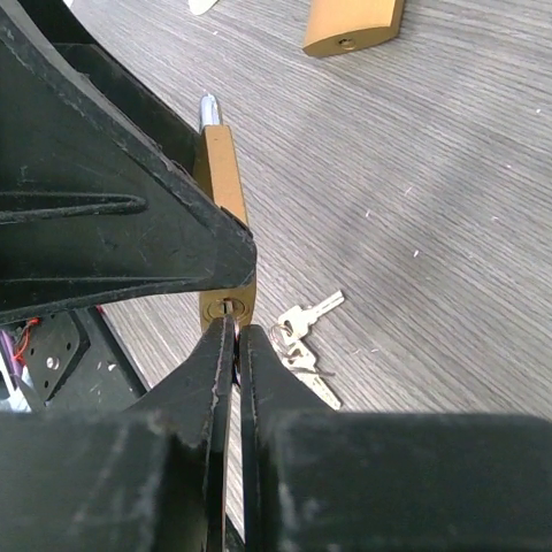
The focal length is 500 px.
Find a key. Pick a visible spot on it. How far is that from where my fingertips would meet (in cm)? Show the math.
Where the fingertips would meet: at (236, 334), depth ≈ 14.9 cm
Key: at (299, 316), depth ≈ 26.6 cm
Forward = object depth - fingertip depth = 26.6 - 14.9 = 11.7 cm
Right of the fingertips ≈ 3.1 cm
Down from the fingertips ≈ 0.4 cm
Straight-line distance = √(forward² + right² + down²) = √(11.7² + 3.1² + 0.4²) = 12.1 cm
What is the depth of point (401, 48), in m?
0.261
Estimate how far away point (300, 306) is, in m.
0.269
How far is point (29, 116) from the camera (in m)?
0.101
